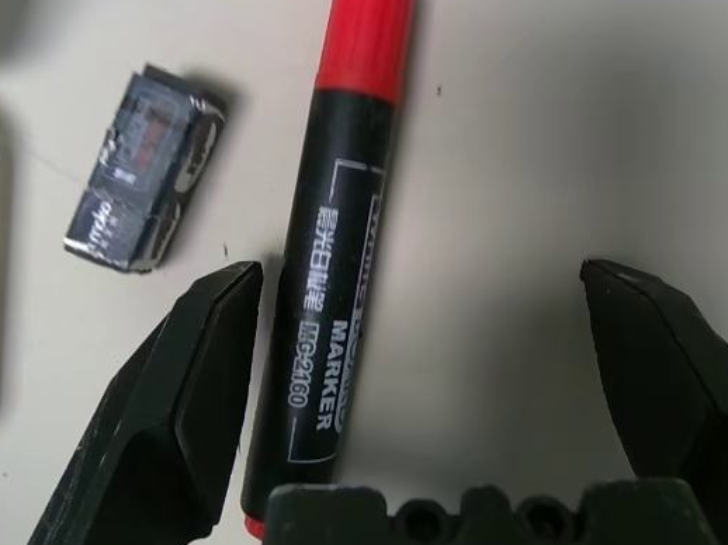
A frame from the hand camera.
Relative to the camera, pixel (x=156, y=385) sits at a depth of 8 centimeters.
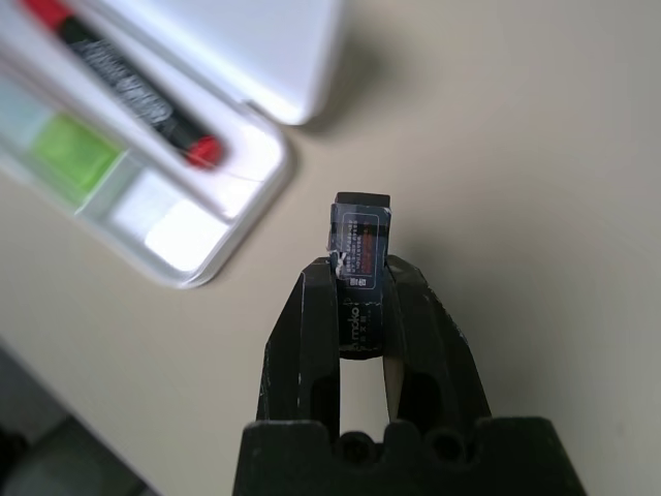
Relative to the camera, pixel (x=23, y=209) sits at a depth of 20 centimeters.
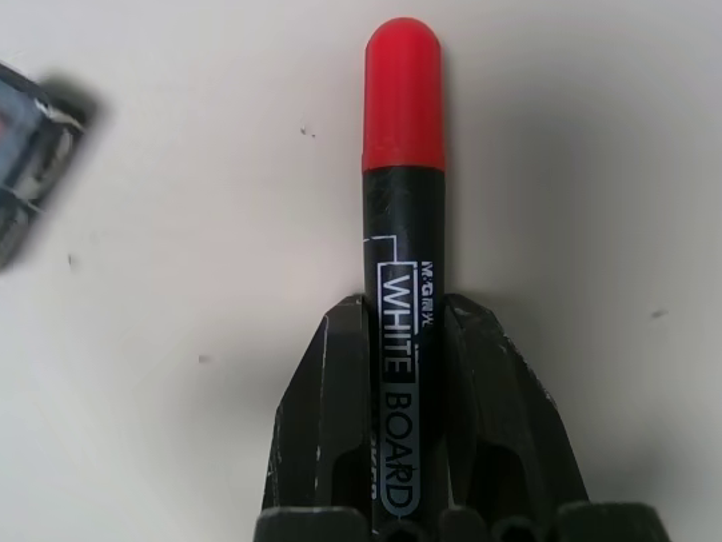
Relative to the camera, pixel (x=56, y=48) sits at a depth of 12 centimeters.
